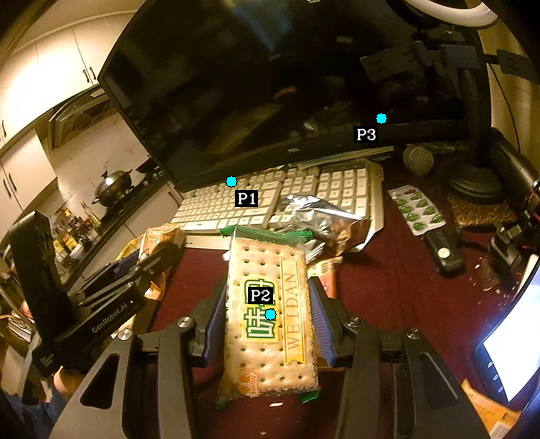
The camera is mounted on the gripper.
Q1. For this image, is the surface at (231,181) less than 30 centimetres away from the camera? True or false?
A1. False.

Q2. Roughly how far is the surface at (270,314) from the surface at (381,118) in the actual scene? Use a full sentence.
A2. Measured in 3D, the distance from the surface at (270,314) to the surface at (381,118) is 30.3 centimetres.

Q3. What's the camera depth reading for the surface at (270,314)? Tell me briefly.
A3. The camera depth at the surface at (270,314) is 9.7 centimetres.

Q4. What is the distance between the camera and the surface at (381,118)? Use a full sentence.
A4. Seen from the camera, the surface at (381,118) lies at a depth of 24.5 centimetres.

